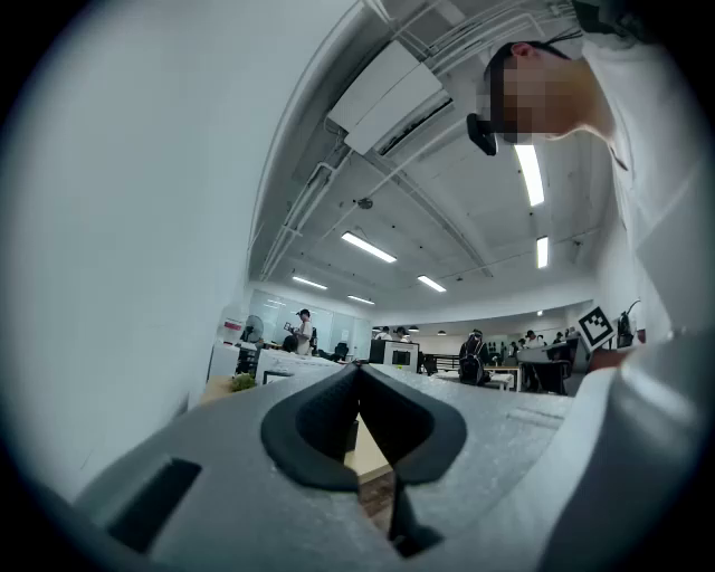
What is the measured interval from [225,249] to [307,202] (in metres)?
1.62

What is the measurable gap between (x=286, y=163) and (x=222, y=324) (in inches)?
90.24

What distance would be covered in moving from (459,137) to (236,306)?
3.46 meters

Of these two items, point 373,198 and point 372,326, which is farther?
point 372,326

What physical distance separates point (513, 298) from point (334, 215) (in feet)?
19.23

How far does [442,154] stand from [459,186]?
0.63 meters

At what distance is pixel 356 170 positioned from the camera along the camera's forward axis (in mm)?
2457

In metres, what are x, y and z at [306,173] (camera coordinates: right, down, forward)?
(-0.893, -1.861, 2.529)

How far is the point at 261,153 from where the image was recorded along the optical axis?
752 mm

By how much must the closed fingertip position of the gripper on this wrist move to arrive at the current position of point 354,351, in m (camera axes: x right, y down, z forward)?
(-0.163, 2.435, 5.716)

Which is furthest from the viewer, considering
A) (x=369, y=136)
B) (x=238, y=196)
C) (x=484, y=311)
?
(x=484, y=311)

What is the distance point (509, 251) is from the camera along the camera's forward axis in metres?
3.37

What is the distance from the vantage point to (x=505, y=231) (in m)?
2.86

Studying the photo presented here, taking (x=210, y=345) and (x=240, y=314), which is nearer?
(x=210, y=345)

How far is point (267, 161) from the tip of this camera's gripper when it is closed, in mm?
1342

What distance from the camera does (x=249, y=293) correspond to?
494.5 cm

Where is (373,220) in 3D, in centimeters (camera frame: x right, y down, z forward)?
(31.9, -134.7, 353.9)

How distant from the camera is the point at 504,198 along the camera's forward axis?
2169 millimetres

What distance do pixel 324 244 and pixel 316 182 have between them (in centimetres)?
296.1

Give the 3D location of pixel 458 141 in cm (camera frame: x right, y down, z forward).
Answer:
(127.6, -181.3, 159.8)

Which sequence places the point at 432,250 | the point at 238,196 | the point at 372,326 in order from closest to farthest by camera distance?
the point at 238,196, the point at 432,250, the point at 372,326

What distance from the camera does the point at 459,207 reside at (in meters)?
2.60

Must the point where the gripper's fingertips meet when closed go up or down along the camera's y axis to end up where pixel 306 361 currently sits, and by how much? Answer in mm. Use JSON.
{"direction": "down", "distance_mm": 397}

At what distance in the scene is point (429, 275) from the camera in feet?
17.82

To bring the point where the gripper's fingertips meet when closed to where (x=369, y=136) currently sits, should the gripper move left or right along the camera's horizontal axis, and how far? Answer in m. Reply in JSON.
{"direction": "right", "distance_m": 0.087}

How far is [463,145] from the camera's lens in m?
1.63

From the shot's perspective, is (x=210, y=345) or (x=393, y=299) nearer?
(x=210, y=345)
